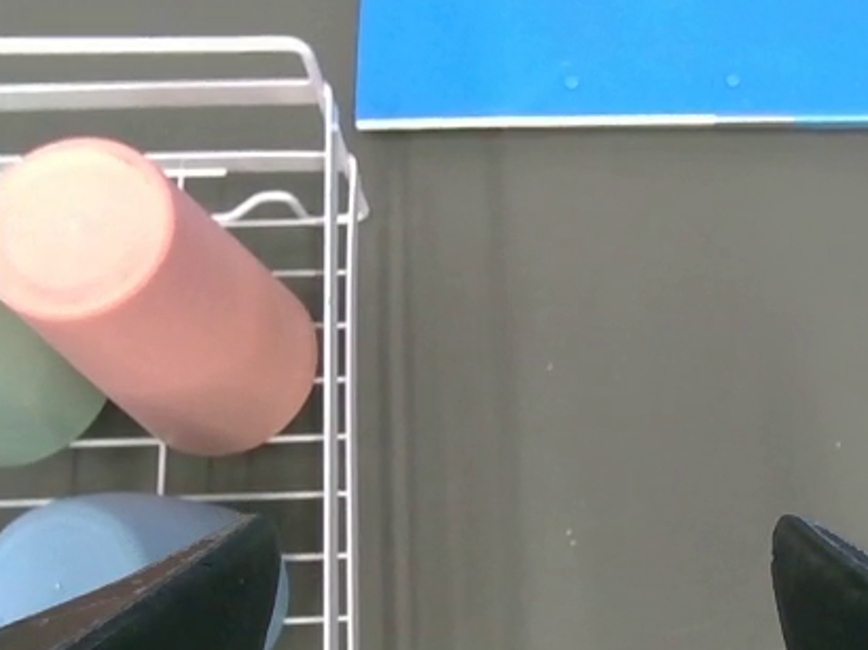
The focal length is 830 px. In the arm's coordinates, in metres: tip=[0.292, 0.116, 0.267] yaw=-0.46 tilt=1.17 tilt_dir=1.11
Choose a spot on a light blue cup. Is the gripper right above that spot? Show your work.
Light blue cup: pixel (81, 543)
Where the gripper would land: (529, 622)
Gap right in the image ≈ -0.132 m
Gap up in the image ≈ 0.013 m
Image right, in the arm's axes = (cos(yaw), sin(yaw)) = (cos(-0.46), sin(-0.46)) = (0.896, -0.444)
Image up, in the arm's axes = (-sin(yaw), cos(yaw)) = (0.444, 0.896)
Move = gap right · image right + gap up · image up = -0.132 · (0.896, -0.444) + 0.013 · (0.444, 0.896) = (-0.113, 0.070) m
Goal = tip + move = (0.292, 0.116) + (-0.113, 0.070) = (0.179, 0.186) m
Distance to move = √((-0.113)² + 0.070²) = 0.133 m
Lined up (within 0.02 m)? 0.133 ≥ 0.02, so no
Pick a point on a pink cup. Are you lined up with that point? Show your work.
Pink cup: pixel (117, 267)
Where the gripper would land: (529, 622)
Gap right in the image ≈ -0.120 m
Gap up in the image ≈ 0.090 m
Image right, in the arm's axes = (cos(yaw), sin(yaw)) = (cos(-0.46), sin(-0.46)) = (0.896, -0.444)
Image up, in the arm's axes = (-sin(yaw), cos(yaw)) = (0.444, 0.896)
Move = gap right · image right + gap up · image up = -0.120 · (0.896, -0.444) + 0.090 · (0.444, 0.896) = (-0.068, 0.134) m
Goal = tip + move = (0.292, 0.116) + (-0.068, 0.134) = (0.224, 0.250) m
Distance to move = √((-0.068)² + 0.134²) = 0.150 m
Lined up (within 0.02 m)? 0.150 ≥ 0.02, so no
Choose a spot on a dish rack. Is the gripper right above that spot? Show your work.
Dish rack: pixel (221, 130)
Where the gripper would land: (529, 622)
Gap right in the image ≈ -0.168 m
Gap up in the image ≈ 0.257 m
Image right, in the arm's axes = (cos(yaw), sin(yaw)) = (cos(-0.46), sin(-0.46)) = (0.896, -0.444)
Image up, in the arm's axes = (-sin(yaw), cos(yaw)) = (0.444, 0.896)
Move = gap right · image right + gap up · image up = -0.168 · (0.896, -0.444) + 0.257 · (0.444, 0.896) = (-0.036, 0.305) m
Goal = tip + move = (0.292, 0.116) + (-0.036, 0.305) = (0.256, 0.421) m
Distance to move = √((-0.036)² + 0.305²) = 0.307 m
Lined up (within 0.02 m)? 0.307 ≥ 0.02, so no
